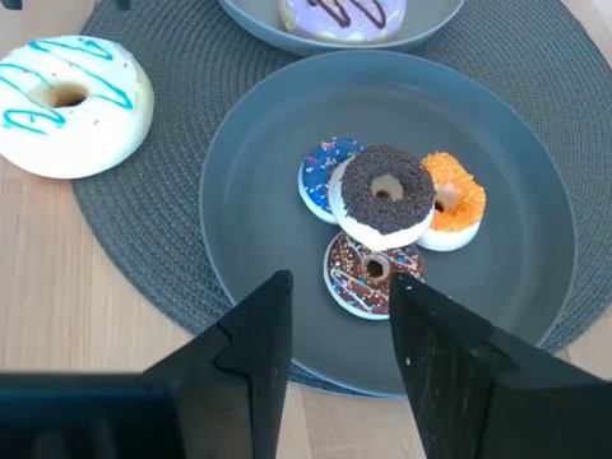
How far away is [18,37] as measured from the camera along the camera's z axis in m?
0.257

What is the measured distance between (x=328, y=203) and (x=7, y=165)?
0.575 ft

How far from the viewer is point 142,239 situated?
21.2 cm

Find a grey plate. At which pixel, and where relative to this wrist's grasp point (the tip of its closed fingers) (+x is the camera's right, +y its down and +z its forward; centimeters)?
[510, 204], offset (10.9, -3.3, 13.1)

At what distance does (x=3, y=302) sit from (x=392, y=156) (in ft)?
0.647

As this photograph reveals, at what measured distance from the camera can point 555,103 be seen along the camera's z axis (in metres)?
0.282

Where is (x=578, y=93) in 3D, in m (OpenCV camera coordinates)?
(0.192, -0.096, 0.288)

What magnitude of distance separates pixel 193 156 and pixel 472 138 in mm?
170

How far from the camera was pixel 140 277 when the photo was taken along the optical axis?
0.204 m

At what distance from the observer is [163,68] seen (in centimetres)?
25.8

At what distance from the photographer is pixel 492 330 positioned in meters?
0.072

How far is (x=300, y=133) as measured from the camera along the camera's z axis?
24.5 centimetres

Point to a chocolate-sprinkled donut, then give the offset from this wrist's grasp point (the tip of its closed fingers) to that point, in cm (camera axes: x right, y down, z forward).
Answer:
(384,191), offset (2.6, -3.6, 8.2)

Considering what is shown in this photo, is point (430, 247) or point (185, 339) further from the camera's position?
point (430, 247)

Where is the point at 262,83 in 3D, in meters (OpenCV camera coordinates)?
(-0.025, -0.082, 0.230)

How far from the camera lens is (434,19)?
11.57 inches

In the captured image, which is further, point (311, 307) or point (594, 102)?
point (594, 102)

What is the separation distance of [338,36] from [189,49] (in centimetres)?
9.7

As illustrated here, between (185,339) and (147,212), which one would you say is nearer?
(185,339)
